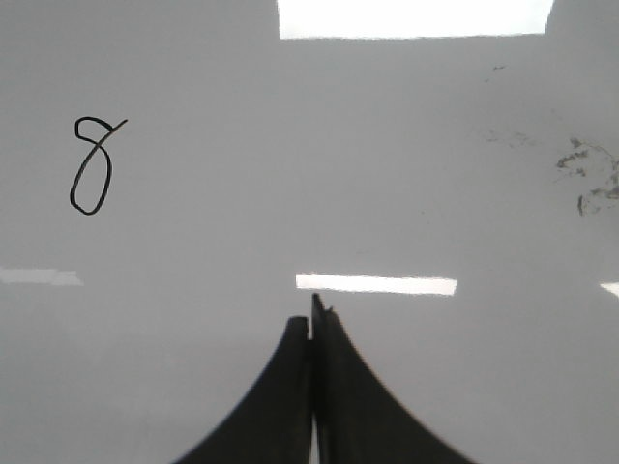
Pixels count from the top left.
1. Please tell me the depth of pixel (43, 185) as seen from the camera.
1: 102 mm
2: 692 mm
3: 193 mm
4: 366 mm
4
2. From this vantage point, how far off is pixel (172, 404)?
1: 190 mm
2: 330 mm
2
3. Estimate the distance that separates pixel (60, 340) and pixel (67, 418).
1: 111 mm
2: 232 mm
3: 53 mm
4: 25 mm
3
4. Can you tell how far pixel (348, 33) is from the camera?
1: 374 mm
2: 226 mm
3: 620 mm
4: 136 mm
1
